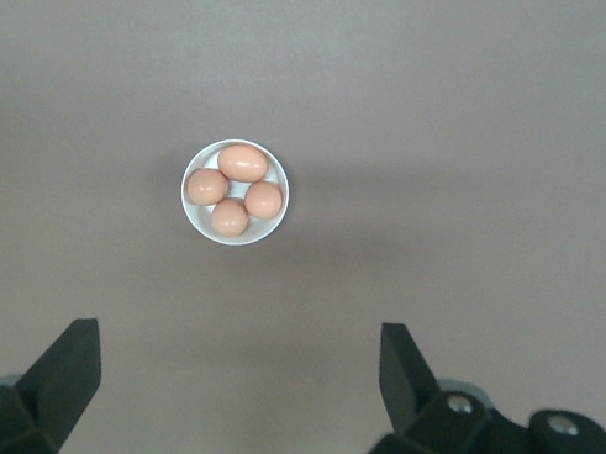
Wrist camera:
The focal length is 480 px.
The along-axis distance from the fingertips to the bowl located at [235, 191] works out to 40.5cm.
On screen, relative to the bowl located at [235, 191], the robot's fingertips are lower.
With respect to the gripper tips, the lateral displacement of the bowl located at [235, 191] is 3.4cm to the left.
